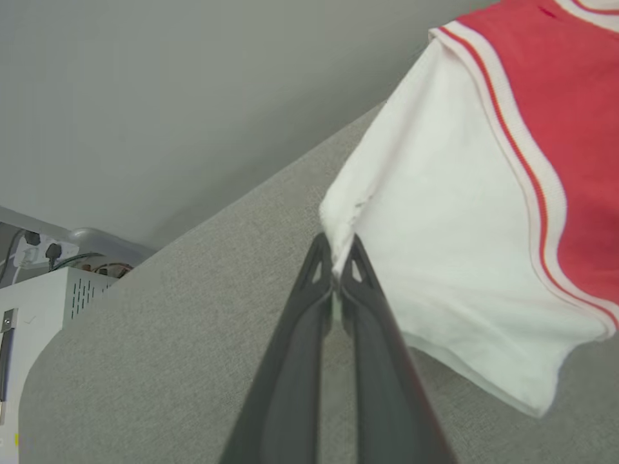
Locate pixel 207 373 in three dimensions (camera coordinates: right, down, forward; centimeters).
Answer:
(-7.6, 10.7, 24.4)

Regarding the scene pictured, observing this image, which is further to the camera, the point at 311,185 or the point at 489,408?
the point at 311,185

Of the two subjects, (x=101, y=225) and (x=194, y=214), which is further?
(x=194, y=214)

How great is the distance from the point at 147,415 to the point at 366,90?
1.606ft

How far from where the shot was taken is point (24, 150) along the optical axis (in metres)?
0.364

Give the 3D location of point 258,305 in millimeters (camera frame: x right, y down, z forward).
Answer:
(-40, 57, 252)

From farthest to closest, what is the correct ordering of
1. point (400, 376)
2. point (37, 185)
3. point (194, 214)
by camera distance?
point (194, 214) > point (37, 185) > point (400, 376)

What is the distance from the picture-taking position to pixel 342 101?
0.487 meters

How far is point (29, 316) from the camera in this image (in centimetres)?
60.0

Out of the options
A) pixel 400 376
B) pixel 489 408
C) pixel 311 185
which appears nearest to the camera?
pixel 400 376

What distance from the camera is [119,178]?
0.453 metres

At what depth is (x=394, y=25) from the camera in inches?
16.13

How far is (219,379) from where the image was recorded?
23.9cm

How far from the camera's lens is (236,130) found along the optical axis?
0.459m

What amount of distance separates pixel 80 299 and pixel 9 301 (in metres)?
0.141

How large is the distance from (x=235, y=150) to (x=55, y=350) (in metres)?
0.331

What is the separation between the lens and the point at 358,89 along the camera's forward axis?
47.9 centimetres

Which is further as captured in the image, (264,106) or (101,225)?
(101,225)

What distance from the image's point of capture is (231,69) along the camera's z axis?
1.243 ft

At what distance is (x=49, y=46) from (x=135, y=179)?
20.3cm

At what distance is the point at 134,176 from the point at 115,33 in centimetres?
20.5

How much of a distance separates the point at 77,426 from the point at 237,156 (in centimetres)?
38.0

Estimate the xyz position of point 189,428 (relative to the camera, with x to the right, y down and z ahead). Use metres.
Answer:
(-0.087, 0.143, 0.233)
